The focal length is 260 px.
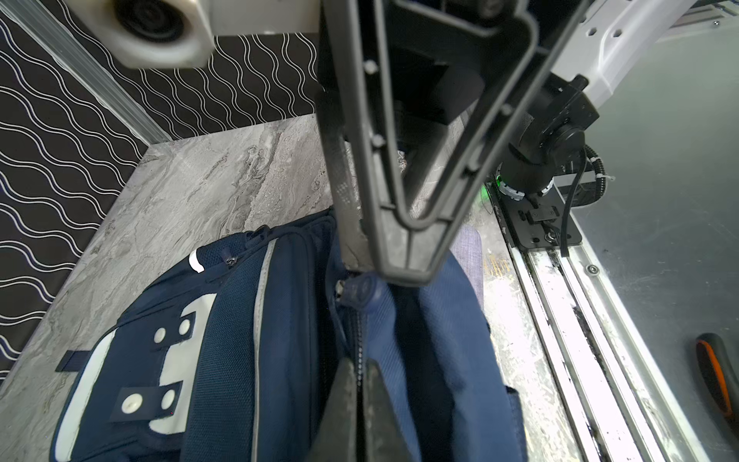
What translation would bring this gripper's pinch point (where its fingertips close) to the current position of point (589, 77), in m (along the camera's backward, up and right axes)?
(-0.133, 0.172, 0.198)

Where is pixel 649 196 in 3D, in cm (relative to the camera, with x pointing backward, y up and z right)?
(-32.5, 3.2, 35.7)

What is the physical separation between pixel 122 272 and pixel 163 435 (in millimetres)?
329

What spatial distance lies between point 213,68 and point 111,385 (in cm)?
55.3

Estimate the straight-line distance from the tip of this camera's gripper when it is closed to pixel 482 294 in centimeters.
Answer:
22.2

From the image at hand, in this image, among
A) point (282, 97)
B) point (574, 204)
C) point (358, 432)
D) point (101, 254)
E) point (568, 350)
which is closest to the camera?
point (358, 432)

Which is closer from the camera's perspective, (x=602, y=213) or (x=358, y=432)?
(x=358, y=432)

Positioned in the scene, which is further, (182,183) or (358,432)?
(182,183)

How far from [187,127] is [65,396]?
53.8cm

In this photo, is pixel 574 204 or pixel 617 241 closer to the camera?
pixel 617 241

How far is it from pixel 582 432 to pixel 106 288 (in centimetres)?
64.7

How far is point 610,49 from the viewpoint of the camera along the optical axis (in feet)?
0.703

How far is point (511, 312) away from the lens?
29.1 centimetres

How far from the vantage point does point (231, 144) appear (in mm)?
551

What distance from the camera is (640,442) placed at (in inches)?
8.76

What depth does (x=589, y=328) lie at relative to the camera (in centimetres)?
27.1

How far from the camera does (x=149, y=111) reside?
609mm

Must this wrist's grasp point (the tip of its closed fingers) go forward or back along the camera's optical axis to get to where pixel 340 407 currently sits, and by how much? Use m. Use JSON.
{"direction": "back", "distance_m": 0.027}

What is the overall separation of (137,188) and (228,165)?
0.673ft

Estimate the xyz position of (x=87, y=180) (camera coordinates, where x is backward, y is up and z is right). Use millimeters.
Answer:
(-508, 79, -550)

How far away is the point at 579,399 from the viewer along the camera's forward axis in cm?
24.6

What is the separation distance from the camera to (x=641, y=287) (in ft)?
0.911

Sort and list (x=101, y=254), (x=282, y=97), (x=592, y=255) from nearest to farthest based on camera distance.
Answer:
(x=592, y=255)
(x=101, y=254)
(x=282, y=97)

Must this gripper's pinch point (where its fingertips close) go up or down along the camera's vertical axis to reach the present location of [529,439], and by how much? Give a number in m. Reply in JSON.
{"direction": "down", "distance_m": 0.135}

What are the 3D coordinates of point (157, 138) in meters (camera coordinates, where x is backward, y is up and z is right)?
(-0.640, 0.197, -0.517)

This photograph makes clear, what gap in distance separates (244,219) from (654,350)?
1.752ft

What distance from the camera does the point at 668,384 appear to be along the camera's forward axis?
0.778ft
